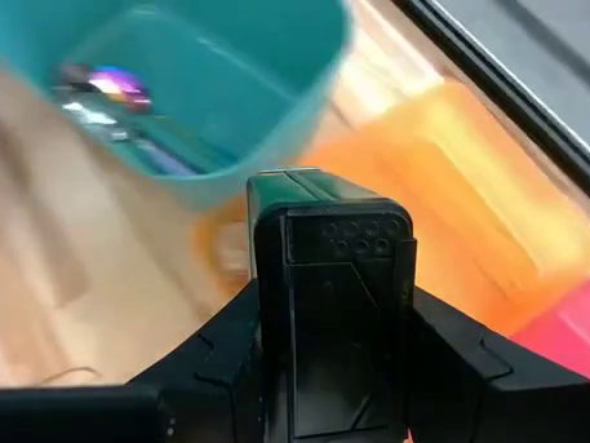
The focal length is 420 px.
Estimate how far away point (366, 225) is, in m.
0.08
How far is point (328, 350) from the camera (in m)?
0.08
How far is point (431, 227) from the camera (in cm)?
37.3
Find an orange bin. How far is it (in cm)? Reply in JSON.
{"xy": [510, 246], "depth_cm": 36.8}
